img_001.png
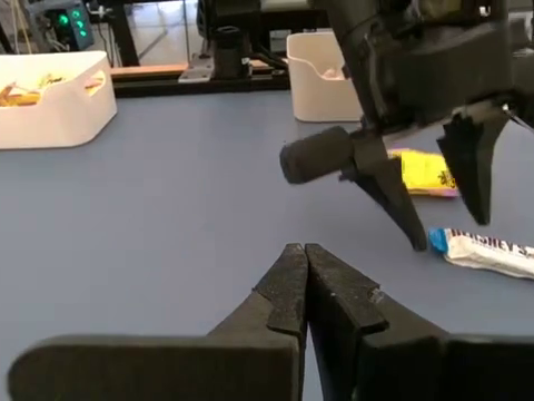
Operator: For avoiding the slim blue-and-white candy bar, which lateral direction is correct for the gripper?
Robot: Left.
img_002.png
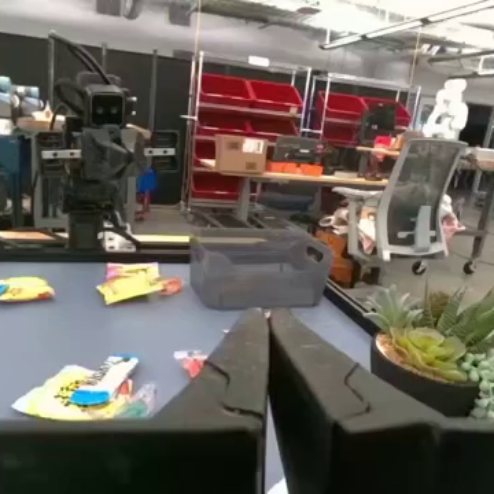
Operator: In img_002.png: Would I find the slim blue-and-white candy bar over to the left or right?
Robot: Left.
